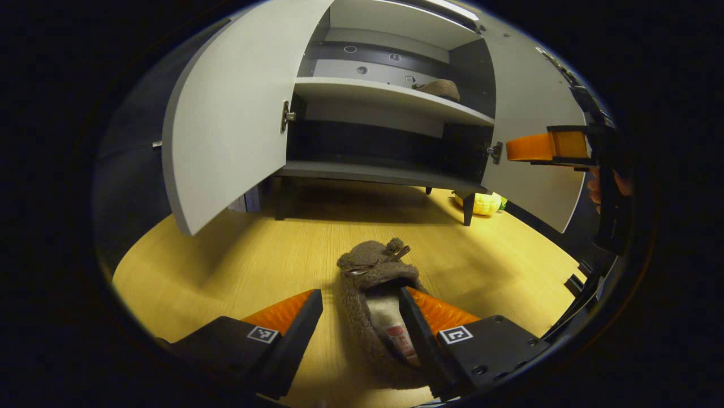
does the camera sit more than 10 centimetres from the pale wood-grain counter at (226, 266)
Answer: Yes.
For this image, determine the depth of point (489, 192). (in cm)
Answer: The depth is 36 centimetres.
Of the two, point (295, 202) and point (281, 197), which is closest to the camera?
Answer: I'd say point (281, 197).
How far is it from point (342, 163) over to the pale wood-grain counter at (226, 266) (cm)?
Answer: 32 centimetres
the camera and point (342, 163) less than 20 centimetres apart?
Answer: No.
